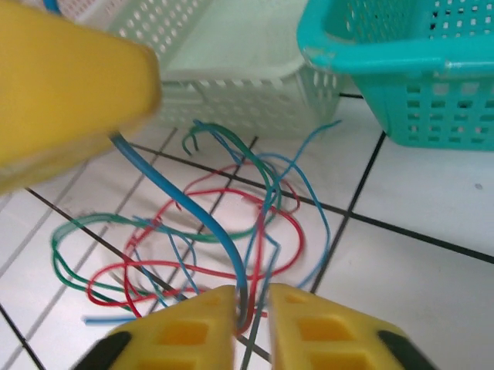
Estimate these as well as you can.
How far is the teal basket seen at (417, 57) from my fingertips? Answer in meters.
Around 0.101 meters to the teal basket seen at (417, 57).
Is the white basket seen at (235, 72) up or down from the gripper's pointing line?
To aim directly at the white basket seen at (235, 72), the end effector must shift, in its own frame, up.
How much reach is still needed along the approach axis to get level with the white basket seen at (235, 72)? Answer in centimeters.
12.9 centimeters along the approach axis.
